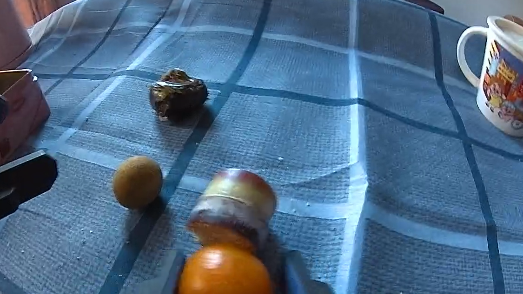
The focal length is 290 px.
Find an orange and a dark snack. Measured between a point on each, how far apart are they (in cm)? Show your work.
Orange: pixel (224, 284), depth ≈ 9.2 cm
Dark snack: pixel (177, 94), depth ≈ 18.7 cm
Difference across the image ≈ 10.0 cm
Depth difference = 18.7 - 9.2 = 9.5 cm
Total distance = sqrt(difference across the image^2 + depth difference^2) = sqrt(10.0^2 + 9.5^2) = 13.8 cm
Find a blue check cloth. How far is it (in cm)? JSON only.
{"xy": [426, 214], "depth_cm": 13.6}
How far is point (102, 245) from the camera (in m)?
0.136
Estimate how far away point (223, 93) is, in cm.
22.1
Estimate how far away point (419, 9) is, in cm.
24.2
